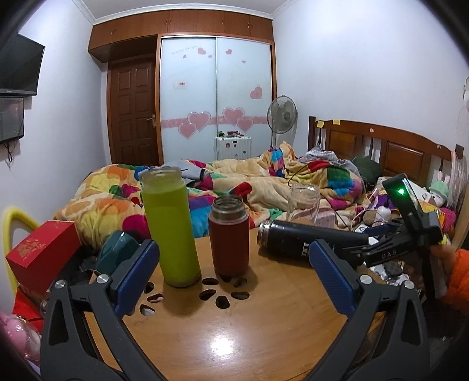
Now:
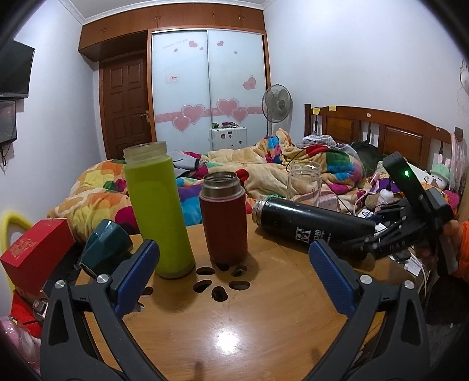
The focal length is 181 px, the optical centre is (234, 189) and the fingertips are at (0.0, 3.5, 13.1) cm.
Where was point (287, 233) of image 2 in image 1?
[285, 250]
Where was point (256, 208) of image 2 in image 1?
[259, 231]
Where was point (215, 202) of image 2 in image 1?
[222, 224]
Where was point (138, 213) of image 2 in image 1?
[154, 231]
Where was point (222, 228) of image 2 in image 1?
[228, 246]
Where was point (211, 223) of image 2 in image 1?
[218, 242]
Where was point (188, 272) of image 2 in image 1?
[194, 282]
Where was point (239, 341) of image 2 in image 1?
[238, 343]
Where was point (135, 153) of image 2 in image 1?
[153, 180]
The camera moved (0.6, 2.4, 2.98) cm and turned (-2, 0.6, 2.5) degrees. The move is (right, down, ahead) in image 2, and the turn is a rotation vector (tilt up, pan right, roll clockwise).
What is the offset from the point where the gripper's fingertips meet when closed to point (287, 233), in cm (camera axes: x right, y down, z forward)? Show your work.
Match in image 1: (285, 250)
Lens distortion: small
With the camera's turn undone = (285, 250) rotated by (2, -0.6, -2.5) degrees = (285, 241)
Parallax in y = 241 - 233 = 8 px, too small to triangulate
Estimated depth ≈ 27.6 cm
Right of the camera ≈ 8.5 cm
Down from the camera ≈ 7.0 cm
Offset = (right, down, depth) - fingertips = (8.5, 7.0, 27.6) - (0.0, 3.5, 13.1) = (8.5, 3.5, 14.5) cm
Between the fingers? no
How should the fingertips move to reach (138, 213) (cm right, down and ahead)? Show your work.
Match in image 1: (154, 231)
Lens distortion: too large to triangulate
Estimated depth ≈ 18.8 cm
Right of the camera ≈ -11.2 cm
Down from the camera ≈ 2.8 cm
Offset = (right, down, depth) - fingertips = (-11.2, 2.8, 18.8) - (0.0, 3.5, 13.1) = (-11.2, -0.7, 5.7) cm
Between the fingers? no
